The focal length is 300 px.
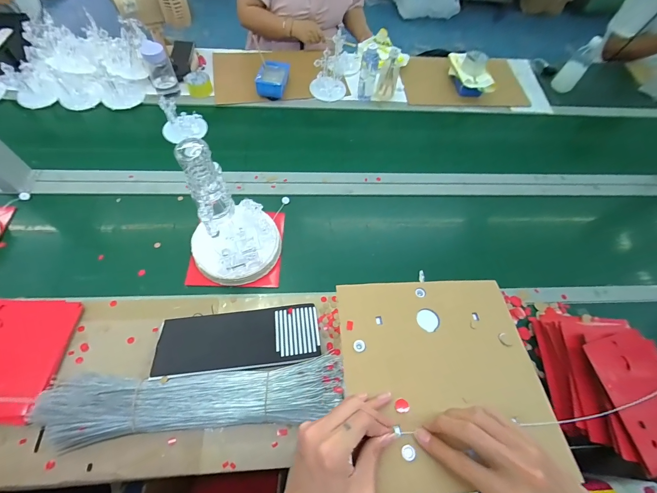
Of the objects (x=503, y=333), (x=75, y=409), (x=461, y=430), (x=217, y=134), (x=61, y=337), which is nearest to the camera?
(x=461, y=430)

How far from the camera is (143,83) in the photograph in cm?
102.6

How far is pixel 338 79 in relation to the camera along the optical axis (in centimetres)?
111.8

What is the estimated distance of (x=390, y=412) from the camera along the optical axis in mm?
310

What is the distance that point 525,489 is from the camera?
0.771ft

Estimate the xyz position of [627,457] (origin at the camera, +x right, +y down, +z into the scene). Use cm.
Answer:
(51.1, 36.0, 51.7)

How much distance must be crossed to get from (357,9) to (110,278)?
1.475m

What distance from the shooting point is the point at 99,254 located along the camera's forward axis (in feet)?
2.478

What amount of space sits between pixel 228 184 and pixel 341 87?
1.919ft

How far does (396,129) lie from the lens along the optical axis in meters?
1.360

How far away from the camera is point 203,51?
3.779 feet

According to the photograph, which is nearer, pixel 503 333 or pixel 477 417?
pixel 477 417

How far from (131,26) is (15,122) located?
0.526 m

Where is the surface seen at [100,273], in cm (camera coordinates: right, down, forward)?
(-55.0, 6.6, 73.0)

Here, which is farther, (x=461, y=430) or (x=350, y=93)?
(x=350, y=93)

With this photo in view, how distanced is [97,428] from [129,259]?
0.368 metres

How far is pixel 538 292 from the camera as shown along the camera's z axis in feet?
2.441

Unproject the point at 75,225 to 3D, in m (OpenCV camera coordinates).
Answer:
(-0.664, -0.055, 0.793)

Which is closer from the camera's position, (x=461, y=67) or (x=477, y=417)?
(x=477, y=417)

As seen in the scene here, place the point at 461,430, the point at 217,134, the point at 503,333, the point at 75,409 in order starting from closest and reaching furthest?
the point at 461,430
the point at 503,333
the point at 75,409
the point at 217,134

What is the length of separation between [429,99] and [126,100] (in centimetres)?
117.9

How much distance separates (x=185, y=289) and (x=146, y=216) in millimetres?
262

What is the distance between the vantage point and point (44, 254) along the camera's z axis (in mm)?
750
